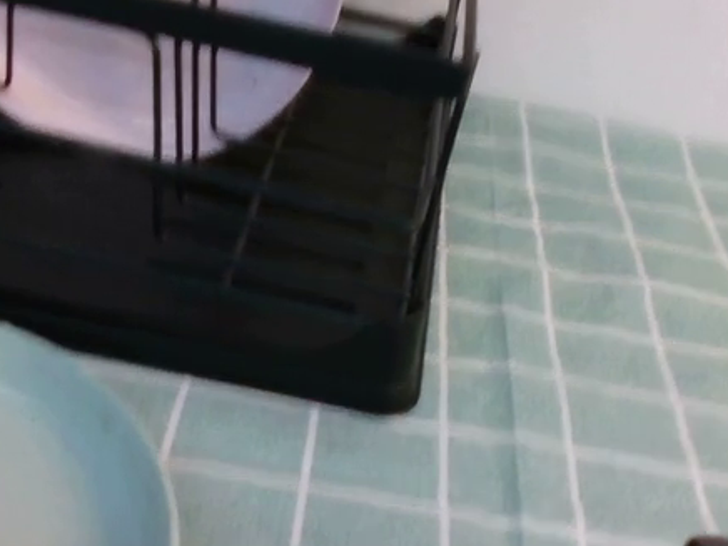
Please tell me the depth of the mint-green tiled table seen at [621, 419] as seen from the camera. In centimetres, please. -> It's about 41.6 cm away.
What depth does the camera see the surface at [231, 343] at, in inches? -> Estimated at 15.0 in.
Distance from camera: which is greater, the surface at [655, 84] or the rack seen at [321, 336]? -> I think the surface at [655, 84].
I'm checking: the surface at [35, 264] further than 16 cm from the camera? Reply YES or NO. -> YES
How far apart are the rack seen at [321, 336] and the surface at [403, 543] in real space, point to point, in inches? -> approx 3.4 in
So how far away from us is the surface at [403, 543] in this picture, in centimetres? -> About 33.7 cm.
